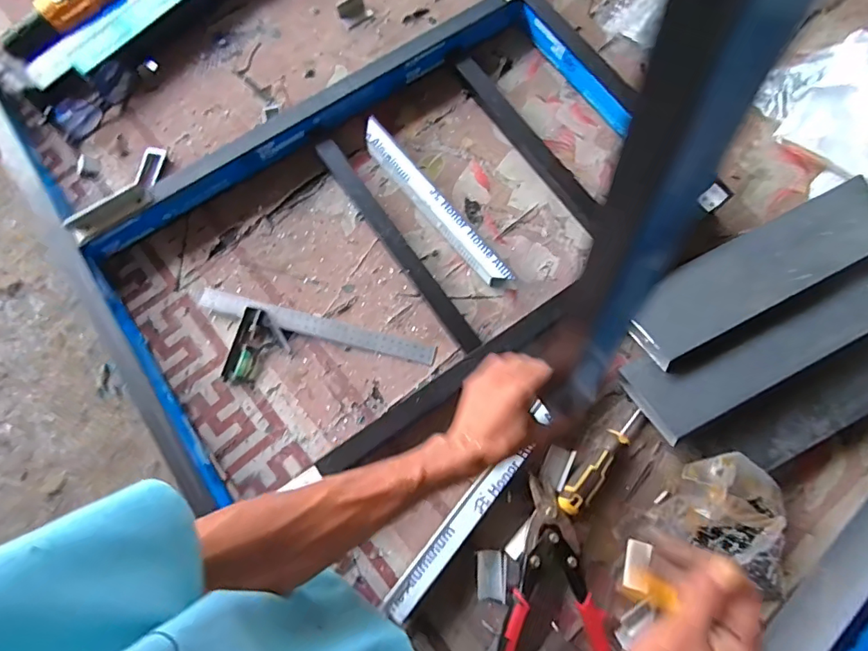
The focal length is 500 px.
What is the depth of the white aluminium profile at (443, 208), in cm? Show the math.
Edge pixels: (365, 128), (504, 286)
Real span ≈ 27.4 cm
Span in the image = √((504 - 365)² + (286 - 128)²) = 210 px
Depth = focal length · real span / span in the image = 500 · 27.4 / 210 = 65.2 cm
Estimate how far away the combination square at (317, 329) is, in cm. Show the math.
Edge pixels: (197, 303), (433, 364)
Real span ≈ 30.0 cm
Span in the image = √((433 - 197)² + (364 - 303)²) = 244 px
Depth = focal length · real span / span in the image = 500 · 30.0 / 244 = 61.5 cm
